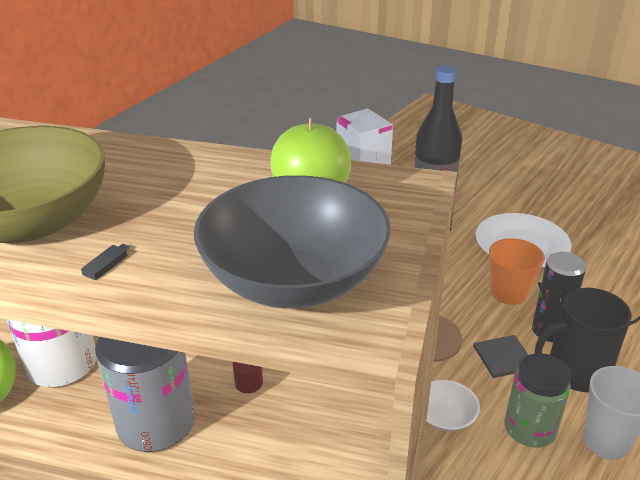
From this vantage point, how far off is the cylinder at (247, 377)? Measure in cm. I'd say 69.5 cm.
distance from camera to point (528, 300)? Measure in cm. 113.0 cm.
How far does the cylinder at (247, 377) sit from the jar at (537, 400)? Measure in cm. About 36.7 cm apart.
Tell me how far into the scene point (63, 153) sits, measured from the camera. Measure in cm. The camera is 65.1 cm from point (63, 153).
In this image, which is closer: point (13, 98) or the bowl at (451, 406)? The bowl at (451, 406) is closer to the camera.
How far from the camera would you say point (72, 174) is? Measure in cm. The depth is 64.6 cm.
